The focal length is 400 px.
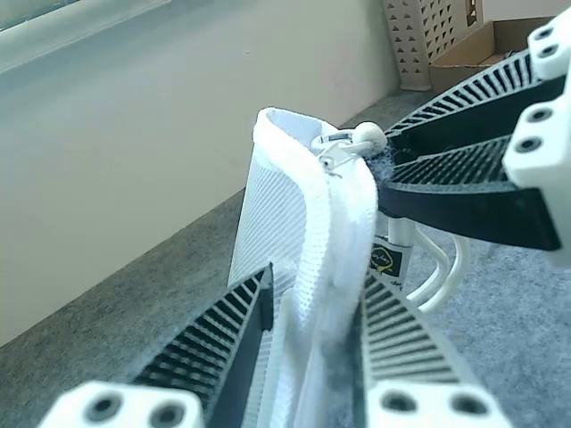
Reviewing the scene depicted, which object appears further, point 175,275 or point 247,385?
point 175,275

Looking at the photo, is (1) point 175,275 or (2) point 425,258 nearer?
(2) point 425,258

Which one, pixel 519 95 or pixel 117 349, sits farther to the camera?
pixel 117 349

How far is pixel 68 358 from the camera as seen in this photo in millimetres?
381

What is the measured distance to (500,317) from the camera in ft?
0.882

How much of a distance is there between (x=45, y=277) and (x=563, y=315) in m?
0.496

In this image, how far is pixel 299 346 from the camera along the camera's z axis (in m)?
0.112

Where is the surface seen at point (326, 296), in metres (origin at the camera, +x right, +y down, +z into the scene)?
(0.011, 0.023, 0.113)

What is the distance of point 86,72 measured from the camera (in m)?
0.416

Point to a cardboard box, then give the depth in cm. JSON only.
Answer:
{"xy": [500, 35], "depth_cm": 60.6}

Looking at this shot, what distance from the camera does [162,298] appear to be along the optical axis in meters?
0.410

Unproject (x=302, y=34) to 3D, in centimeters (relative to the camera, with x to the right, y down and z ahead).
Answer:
(2.2, -23.9, 53.7)

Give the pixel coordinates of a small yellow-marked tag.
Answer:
(384, 259)

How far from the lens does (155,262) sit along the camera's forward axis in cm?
47.4

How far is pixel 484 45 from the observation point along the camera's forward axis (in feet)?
1.993

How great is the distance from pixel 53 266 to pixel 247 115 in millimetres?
296

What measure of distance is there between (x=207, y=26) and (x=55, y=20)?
158mm

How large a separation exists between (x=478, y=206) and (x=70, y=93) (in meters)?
0.428

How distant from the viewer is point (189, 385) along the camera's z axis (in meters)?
0.084

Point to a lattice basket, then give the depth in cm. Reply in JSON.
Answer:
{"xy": [433, 35], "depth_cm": 56.2}
